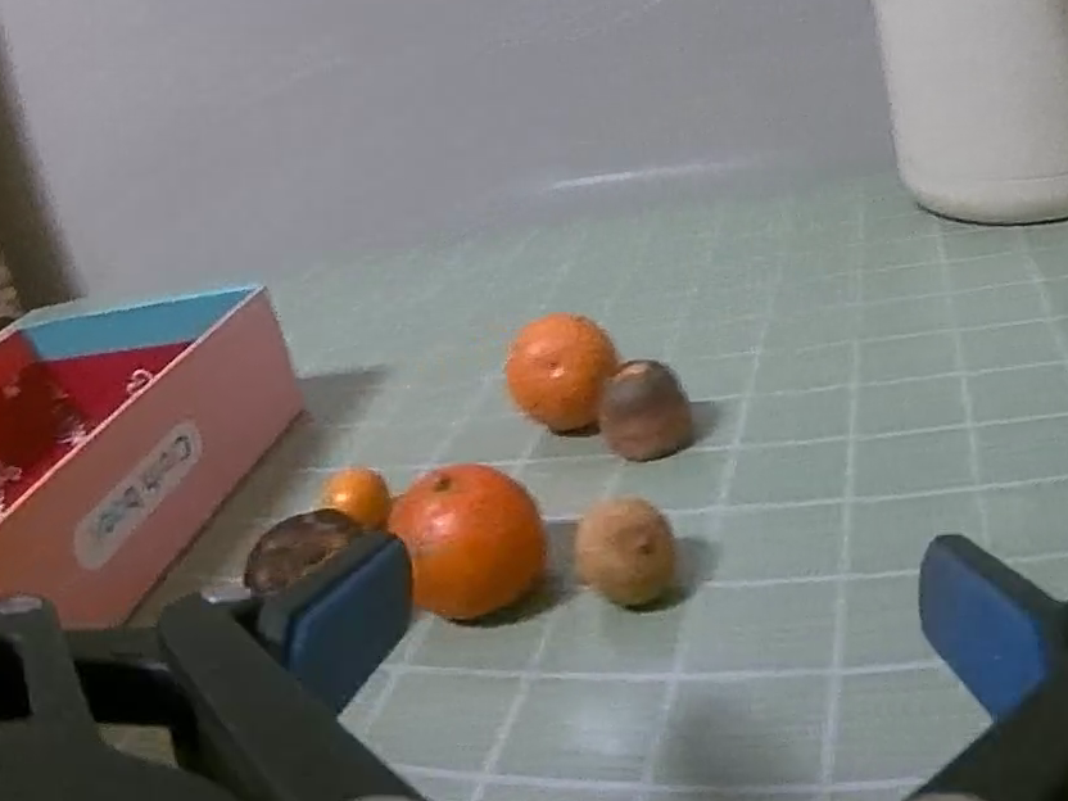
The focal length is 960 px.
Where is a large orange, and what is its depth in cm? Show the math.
Position in the image: (467, 524)
Opposite edges: (448, 467), (495, 612)
Size in the image = sqrt((495 - 448)^2 + (612 - 467)^2) = 152 px
Physical size: about 4.0 cm
Depth = focal length * physical size / size in the image = 960 * 4.0 / 152 = 25.3 cm
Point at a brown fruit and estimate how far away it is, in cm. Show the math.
Position in the image: (624, 535)
Opposite edges: (625, 498), (625, 606)
Size in the image = 606 - 498 = 108 px
Physical size: about 2.8 cm
Depth = focal length * physical size / size in the image = 960 * 2.8 / 108 = 24.9 cm
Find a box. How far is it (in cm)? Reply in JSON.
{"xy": [89, 506], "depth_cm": 25.9}
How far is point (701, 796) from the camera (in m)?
0.178
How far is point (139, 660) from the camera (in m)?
0.080
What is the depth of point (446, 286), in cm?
51.3
